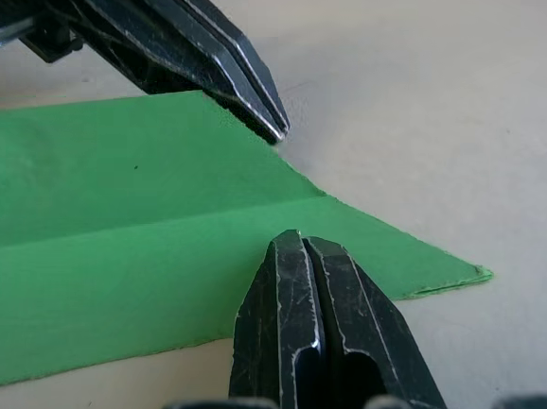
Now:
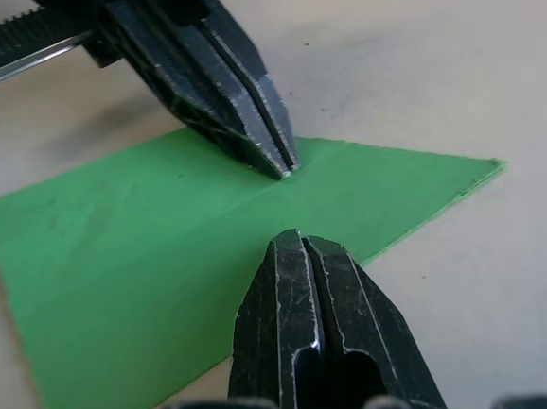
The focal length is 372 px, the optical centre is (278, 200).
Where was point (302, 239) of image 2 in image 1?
on the gripper
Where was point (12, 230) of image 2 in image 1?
out of view
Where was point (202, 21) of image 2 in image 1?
moved
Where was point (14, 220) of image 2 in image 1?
out of view
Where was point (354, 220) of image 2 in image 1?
hidden
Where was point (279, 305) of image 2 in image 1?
on the gripper
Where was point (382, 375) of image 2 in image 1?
on the gripper
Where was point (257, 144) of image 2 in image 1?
moved
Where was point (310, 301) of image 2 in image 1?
on the gripper
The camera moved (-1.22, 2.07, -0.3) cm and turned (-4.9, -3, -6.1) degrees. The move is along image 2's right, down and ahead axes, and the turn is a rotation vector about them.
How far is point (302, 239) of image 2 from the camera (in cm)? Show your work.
Match in image 1: it moves with the camera, so can't triangulate
Estimated depth ≈ 8.8 cm
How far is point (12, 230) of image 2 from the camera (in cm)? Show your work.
Match in image 1: out of view, so can't triangulate
Estimated depth ≈ 11.0 cm
